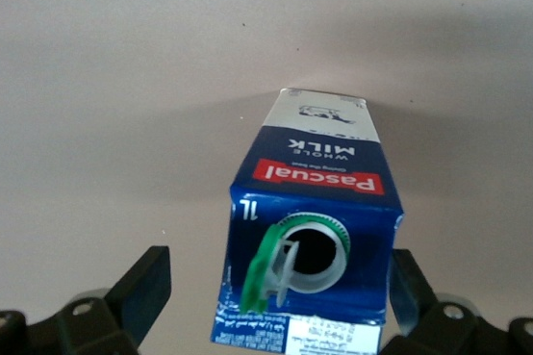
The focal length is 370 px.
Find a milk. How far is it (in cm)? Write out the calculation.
Pixel: (316, 212)
Endpoints: (230, 212), (394, 236)
Size in the image = √((394 − 230)² + (236 − 212)²) = 166 px
Physical size ≈ 6.4 cm
Distance from the camera = focal length × physical size ÷ size in the image = 370 × 6.4 ÷ 166 = 14.3 cm
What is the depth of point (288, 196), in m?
0.14
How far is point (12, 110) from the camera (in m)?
0.35
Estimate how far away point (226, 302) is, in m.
0.15
